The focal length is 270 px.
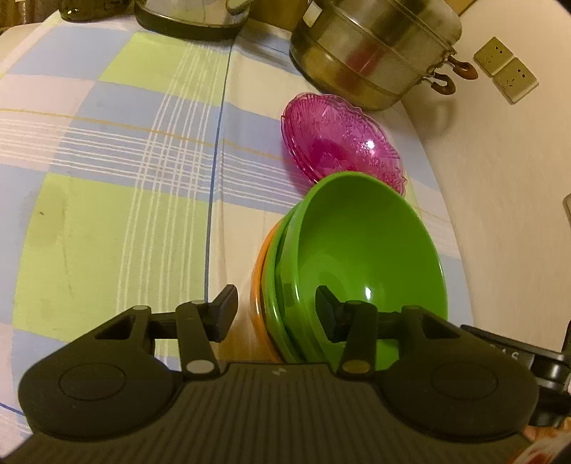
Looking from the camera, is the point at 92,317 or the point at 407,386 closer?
the point at 407,386

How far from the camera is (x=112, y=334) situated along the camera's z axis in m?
0.073

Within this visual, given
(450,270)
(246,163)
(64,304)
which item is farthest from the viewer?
(450,270)

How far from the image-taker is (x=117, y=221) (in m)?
0.208

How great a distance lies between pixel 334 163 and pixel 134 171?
0.814 feet

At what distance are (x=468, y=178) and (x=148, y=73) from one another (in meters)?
0.608

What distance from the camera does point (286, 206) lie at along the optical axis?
11.68 inches

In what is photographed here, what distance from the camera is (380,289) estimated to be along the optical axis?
0.215m

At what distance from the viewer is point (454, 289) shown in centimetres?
38.9

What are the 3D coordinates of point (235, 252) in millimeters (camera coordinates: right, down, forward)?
(-41, 25, 248)

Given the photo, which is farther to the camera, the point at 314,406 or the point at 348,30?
the point at 348,30

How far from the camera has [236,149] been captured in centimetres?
30.0

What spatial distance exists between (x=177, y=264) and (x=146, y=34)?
39.4 cm

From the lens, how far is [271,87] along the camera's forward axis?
0.381 metres

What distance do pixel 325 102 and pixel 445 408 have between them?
0.378 metres

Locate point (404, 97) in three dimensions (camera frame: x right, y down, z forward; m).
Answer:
(0.351, -0.359, 0.622)

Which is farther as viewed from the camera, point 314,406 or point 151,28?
point 151,28

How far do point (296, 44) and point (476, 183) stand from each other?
44.9 cm

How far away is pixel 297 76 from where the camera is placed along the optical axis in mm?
431

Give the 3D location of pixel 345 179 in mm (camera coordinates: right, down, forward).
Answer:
(46, -32, 178)

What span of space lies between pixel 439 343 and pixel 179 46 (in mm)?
478

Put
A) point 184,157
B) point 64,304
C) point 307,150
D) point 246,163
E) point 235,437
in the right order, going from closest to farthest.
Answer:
point 235,437
point 64,304
point 184,157
point 246,163
point 307,150

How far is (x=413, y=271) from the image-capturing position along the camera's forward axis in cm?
19.8
